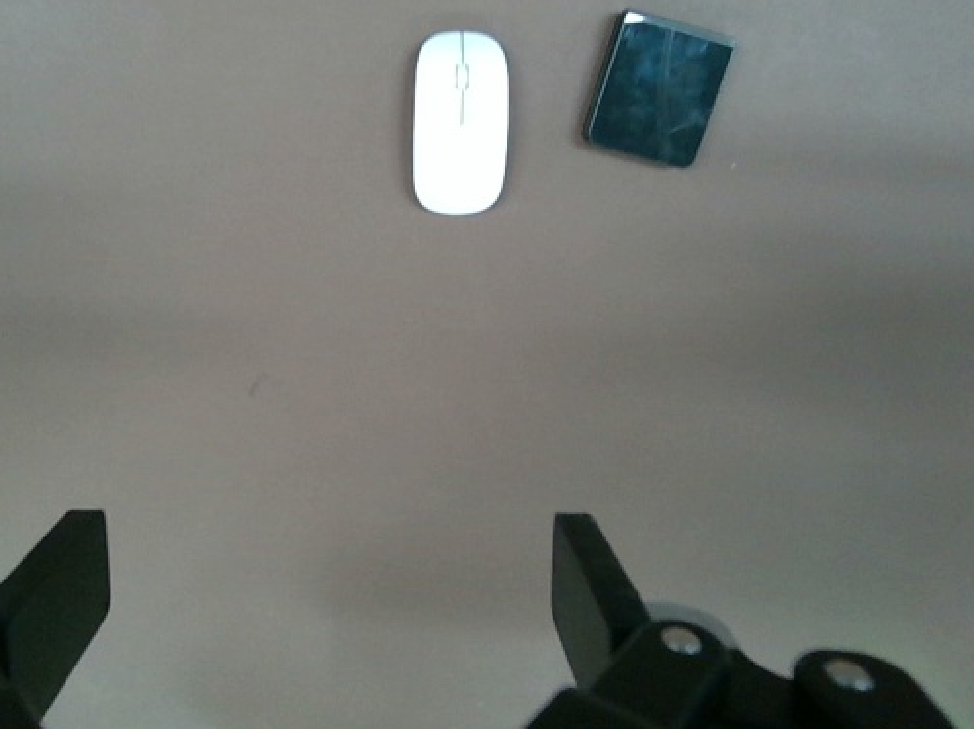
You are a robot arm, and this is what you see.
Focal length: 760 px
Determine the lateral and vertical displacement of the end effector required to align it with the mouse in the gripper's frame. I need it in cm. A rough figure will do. Right by 6 centimeters, up by 16 centimeters.
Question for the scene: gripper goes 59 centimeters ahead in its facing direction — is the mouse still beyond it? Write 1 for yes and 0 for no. 0
